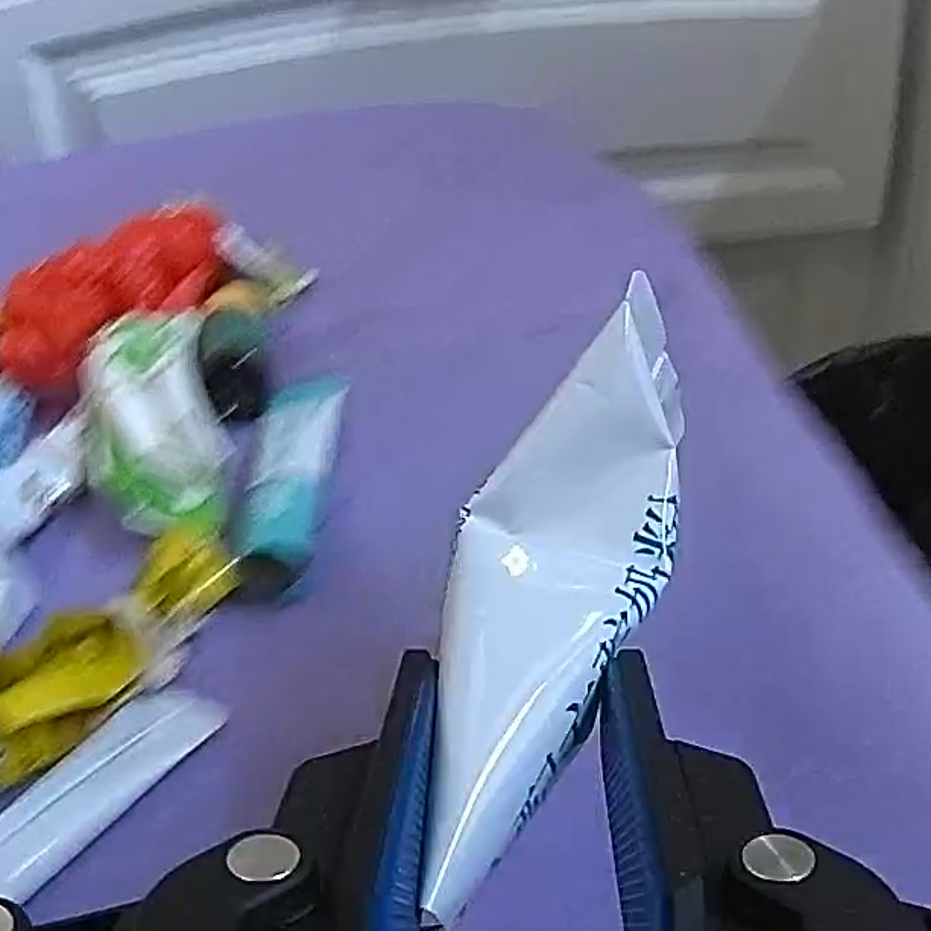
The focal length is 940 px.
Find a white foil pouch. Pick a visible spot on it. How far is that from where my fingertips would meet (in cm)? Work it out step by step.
Where the fingertips would meet: pixel (533, 707), depth ≈ 12.9 cm
White foil pouch: pixel (568, 535), depth ≈ 12.8 cm
Forward = object depth − fingertip depth = 12.8 − 12.9 = -0.1 cm
Right of the fingertips ≈ 0.5 cm
Down from the fingertips ≈ -2.5 cm
Distance = √(forward² + right² + down²) = √((-0.1)² + 0.5² + (-2.5)²) = 2.6 cm
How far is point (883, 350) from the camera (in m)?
0.42
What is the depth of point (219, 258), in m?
0.31
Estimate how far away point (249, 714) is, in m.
0.18
